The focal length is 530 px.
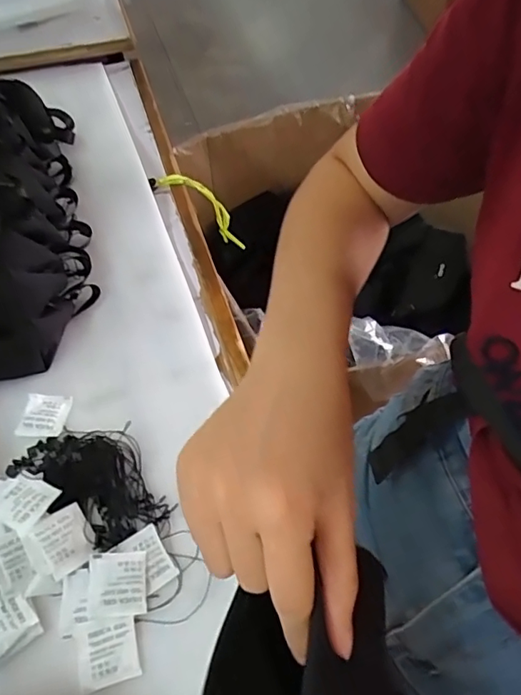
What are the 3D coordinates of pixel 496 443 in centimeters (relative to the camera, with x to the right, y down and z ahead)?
(13.7, 5.6, 30.6)

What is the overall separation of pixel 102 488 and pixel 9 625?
10.6 cm

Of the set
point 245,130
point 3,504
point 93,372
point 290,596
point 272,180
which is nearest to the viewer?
point 290,596

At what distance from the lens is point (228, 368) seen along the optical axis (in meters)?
0.492

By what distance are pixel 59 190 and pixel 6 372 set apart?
0.742 feet

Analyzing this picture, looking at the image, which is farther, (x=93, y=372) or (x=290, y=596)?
(x=93, y=372)

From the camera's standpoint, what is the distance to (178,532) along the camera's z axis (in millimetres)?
397

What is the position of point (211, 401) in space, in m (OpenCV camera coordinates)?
(-0.044, 0.048, 0.470)

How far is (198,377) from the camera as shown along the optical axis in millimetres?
485

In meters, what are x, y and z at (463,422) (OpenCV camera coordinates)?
(0.130, 0.048, 0.336)

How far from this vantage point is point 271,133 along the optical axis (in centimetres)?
105.0

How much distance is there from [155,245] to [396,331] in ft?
1.095

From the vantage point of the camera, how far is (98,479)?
1.361 feet

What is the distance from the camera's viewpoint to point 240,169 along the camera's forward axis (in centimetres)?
105.5

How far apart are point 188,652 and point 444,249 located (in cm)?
82.1

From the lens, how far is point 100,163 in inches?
25.05

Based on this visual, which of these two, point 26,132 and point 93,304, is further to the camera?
point 26,132

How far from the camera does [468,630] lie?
12.17 inches

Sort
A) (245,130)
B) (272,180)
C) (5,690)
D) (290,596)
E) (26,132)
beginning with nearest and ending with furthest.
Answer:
(290,596) < (5,690) < (26,132) < (245,130) < (272,180)

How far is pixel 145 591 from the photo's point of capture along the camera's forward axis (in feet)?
1.224

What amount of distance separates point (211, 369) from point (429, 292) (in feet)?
2.021

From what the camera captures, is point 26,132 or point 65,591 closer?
point 65,591

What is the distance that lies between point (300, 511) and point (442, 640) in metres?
0.193
